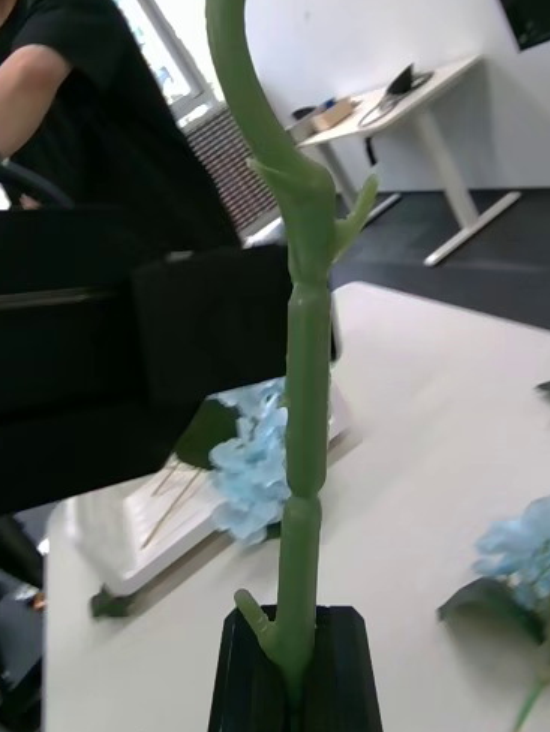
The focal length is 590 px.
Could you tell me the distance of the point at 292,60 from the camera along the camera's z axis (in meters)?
3.67

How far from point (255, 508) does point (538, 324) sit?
165.0 cm

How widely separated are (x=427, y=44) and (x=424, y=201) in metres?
1.00

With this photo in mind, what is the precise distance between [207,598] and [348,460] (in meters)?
0.23

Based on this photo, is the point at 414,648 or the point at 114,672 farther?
the point at 114,672

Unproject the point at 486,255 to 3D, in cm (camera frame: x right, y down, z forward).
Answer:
(93.4, -49.2, 256.5)

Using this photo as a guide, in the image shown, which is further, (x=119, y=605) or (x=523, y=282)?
(x=523, y=282)

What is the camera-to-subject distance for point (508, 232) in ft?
8.57

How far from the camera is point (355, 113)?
2.96 metres

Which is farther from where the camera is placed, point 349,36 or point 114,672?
point 349,36

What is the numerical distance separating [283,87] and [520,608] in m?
4.16

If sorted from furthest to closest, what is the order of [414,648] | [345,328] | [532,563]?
[345,328]
[414,648]
[532,563]

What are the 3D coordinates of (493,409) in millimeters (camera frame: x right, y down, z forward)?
(245, 48, 659)

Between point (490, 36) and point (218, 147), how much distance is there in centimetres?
242.0

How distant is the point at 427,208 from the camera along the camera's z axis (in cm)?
335.3

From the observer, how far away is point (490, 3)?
2229 millimetres

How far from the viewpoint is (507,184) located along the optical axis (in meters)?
2.88

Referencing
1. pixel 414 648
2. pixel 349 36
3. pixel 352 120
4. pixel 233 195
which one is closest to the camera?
pixel 414 648

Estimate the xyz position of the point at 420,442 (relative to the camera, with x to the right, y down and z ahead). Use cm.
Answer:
(16.8, 8.8, 68.5)

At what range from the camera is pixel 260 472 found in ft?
2.14

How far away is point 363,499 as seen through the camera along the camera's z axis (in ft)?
2.17

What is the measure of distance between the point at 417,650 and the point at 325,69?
359.2cm

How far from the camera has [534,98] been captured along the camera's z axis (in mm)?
2379
